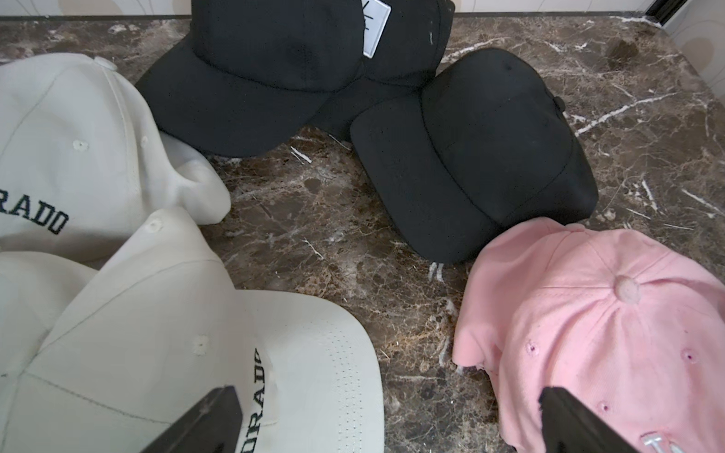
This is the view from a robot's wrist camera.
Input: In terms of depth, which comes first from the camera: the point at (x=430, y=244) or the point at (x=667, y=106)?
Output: The point at (x=430, y=244).
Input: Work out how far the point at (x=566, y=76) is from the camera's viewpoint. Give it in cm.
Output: 41.1 centimeters.
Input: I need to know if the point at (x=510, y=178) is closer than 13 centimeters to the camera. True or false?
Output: False.
